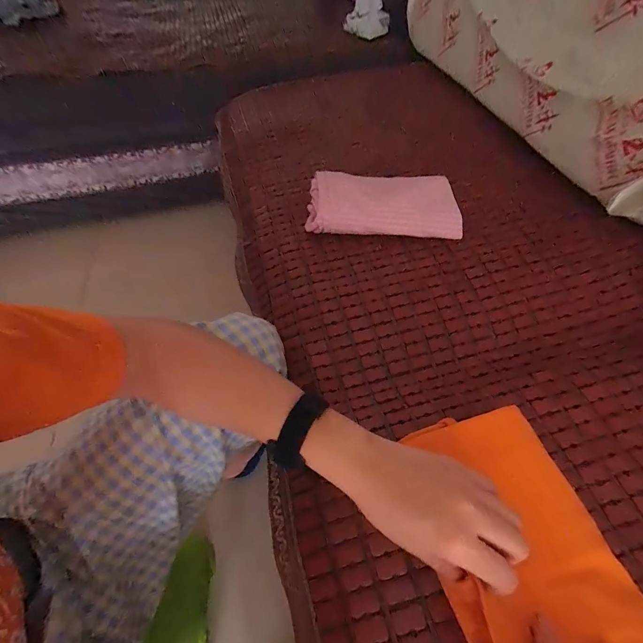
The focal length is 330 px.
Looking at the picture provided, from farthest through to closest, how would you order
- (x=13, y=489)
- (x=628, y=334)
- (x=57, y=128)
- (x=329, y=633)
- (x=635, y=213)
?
(x=57, y=128) > (x=635, y=213) > (x=628, y=334) > (x=13, y=489) > (x=329, y=633)

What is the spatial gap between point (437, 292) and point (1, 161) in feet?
4.003

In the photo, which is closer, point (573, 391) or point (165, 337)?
point (165, 337)

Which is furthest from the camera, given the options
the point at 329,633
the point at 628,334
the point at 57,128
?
the point at 57,128

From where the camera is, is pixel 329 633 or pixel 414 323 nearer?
pixel 329 633

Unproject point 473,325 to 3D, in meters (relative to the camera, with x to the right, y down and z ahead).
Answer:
(0.216, 0.006, 0.464)

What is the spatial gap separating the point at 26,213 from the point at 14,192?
0.225 ft

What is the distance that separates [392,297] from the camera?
47.7 cm

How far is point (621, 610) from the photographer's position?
9.83 inches

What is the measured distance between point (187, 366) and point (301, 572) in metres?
0.224

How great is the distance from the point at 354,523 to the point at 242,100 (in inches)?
36.82

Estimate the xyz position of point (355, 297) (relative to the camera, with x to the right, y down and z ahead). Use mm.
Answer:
(49, -35, 476)

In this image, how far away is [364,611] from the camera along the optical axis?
283mm

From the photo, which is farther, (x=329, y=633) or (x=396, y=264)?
(x=396, y=264)

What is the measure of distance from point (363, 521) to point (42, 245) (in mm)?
1372

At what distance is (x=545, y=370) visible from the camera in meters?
0.417

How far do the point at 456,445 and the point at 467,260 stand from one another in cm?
30.1

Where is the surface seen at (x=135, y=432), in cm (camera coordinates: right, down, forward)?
(-19.0, 11.4, 33.5)

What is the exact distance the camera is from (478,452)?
12.28 inches

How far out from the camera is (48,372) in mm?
229

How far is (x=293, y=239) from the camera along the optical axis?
0.538 metres

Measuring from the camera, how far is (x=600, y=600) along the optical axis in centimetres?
25.3

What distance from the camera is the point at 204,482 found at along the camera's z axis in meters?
0.407
